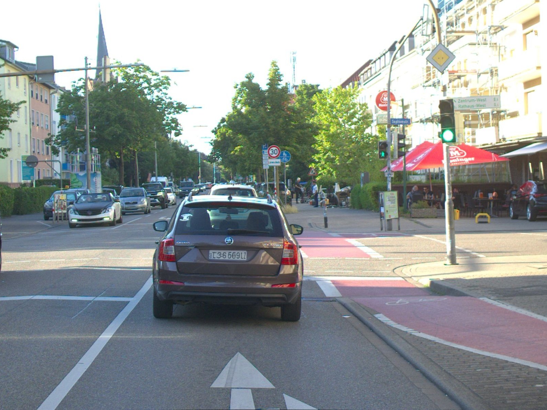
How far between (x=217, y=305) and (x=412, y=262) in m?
11.4

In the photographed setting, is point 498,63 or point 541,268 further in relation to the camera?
point 498,63

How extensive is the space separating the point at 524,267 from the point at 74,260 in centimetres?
902

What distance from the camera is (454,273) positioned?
20382 millimetres

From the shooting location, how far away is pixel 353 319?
47.3 ft

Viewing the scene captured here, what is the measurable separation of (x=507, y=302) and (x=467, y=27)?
188 ft

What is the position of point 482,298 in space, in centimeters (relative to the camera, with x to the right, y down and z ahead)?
(273, 121, 1536)

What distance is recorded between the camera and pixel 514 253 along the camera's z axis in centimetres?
2513

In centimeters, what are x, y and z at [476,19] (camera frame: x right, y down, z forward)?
(1175, -1065, 6801)

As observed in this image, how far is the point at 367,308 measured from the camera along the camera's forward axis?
51.1 feet

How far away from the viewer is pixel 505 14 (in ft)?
203

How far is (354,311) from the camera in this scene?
1563cm

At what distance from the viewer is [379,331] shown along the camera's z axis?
1318 centimetres

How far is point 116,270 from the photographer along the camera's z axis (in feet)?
68.1

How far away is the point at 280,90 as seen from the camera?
58217 mm

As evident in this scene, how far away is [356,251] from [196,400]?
17704mm

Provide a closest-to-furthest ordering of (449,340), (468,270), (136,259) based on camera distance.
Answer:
1. (449,340)
2. (468,270)
3. (136,259)

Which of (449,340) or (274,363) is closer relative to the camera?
(274,363)

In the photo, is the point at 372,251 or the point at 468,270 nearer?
the point at 468,270

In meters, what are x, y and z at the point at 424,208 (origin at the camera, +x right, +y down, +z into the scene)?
(5.94, 0.15, 46.26)

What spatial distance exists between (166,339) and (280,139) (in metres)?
46.0

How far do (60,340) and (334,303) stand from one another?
18.6ft

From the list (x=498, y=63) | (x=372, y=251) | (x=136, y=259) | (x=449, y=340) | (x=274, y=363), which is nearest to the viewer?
(x=274, y=363)
